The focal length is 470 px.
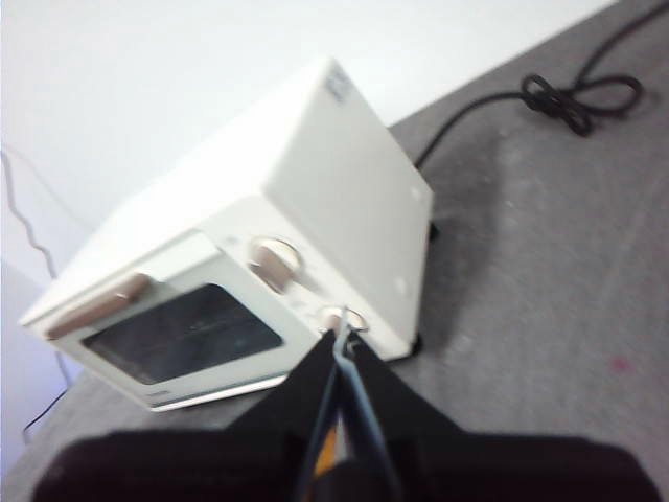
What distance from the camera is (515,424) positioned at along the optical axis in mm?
305

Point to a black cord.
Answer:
[570, 93]

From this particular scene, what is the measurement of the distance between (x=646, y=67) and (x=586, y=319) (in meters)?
0.309

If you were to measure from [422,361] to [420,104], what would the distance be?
0.502 metres

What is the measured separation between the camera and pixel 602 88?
495mm

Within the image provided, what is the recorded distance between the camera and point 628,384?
0.915 ft

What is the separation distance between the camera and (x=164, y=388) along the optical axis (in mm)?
491

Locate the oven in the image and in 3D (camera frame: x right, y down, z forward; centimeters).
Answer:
(315, 200), at (-1.9, -3.4, 32.6)

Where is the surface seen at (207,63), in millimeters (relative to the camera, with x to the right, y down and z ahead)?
(-223, -307, 779)

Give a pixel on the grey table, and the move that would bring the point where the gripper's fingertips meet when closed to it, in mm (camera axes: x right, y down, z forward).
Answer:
(544, 315), offset (148, 22, 214)

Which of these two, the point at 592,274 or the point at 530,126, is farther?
the point at 530,126

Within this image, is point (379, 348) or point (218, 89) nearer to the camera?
point (379, 348)

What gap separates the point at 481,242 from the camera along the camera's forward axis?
1.469 feet

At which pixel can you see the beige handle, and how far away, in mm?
(97, 305), 369 mm

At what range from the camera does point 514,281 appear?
38.8 cm

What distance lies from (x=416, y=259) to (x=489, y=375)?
0.118 metres

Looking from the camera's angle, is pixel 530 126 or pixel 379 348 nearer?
pixel 379 348

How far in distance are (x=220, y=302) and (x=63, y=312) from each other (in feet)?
0.500

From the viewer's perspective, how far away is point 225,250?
32.1cm

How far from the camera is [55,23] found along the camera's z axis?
0.779 metres

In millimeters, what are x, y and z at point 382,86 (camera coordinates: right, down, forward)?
(63, -262, 757)
